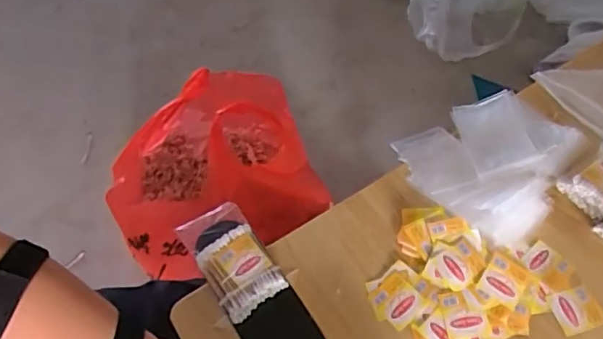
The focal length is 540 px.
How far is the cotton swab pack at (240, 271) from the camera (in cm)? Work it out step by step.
Edge pixels: (203, 215), (258, 306)
True size ≈ 10.4 cm
Size in the image = √((258 − 203)² + (306 − 215)²) = 106 px
Depth = focal length × true size / size in the image = 540 × 10.4 / 106 = 53.0 cm
